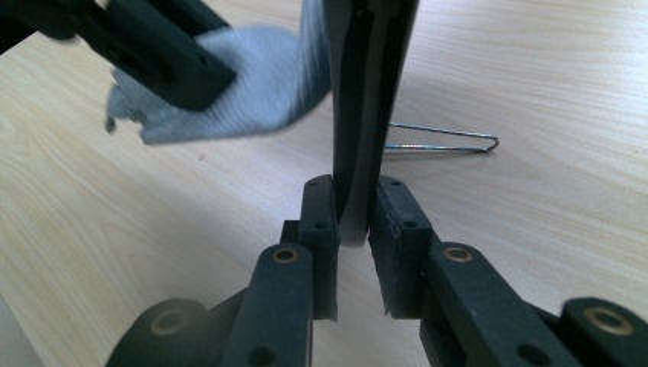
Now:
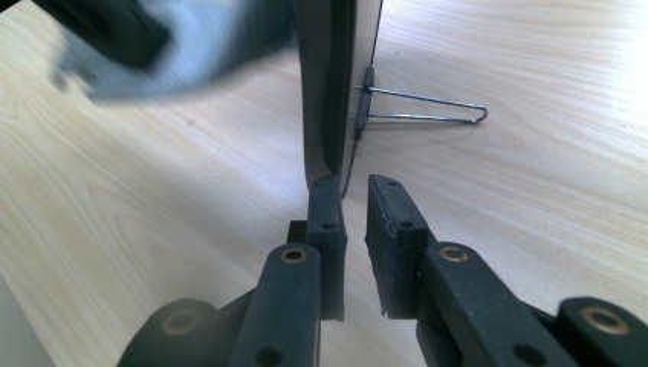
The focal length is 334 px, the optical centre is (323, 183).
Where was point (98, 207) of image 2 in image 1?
[112, 245]
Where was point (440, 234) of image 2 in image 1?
hidden
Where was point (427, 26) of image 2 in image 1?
[431, 54]
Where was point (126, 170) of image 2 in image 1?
[138, 207]
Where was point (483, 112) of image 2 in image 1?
[494, 141]
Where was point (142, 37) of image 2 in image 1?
moved
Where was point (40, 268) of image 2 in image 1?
[55, 311]
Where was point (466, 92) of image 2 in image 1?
[475, 120]
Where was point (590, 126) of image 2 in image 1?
[602, 152]
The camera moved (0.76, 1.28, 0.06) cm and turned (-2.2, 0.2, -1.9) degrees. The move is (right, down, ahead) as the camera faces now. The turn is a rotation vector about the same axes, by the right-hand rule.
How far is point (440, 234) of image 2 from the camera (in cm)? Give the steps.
Same point in image 1: hidden, so can't triangulate
Depth by eye ≈ 16.9 cm
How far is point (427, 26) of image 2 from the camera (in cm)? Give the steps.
Same point in image 1: (431, 54)
Lens distortion: small
With the camera's turn undone = (431, 54) rotated by (2.2, -0.2, 1.9) degrees = (436, 43)
Shift in y = 43 − 26 = 17 px
Pixels from centre = 43 − 183 = -140 px
Depth = (focal length × move down − pixels from centre × move ahead) ÷ shift = (334 × 1.28 − (-140) × 0.06) ÷ 17 = (427.52 − (-8.4)) ÷ 17 = 435.92 ÷ 17 = 25.6 cm
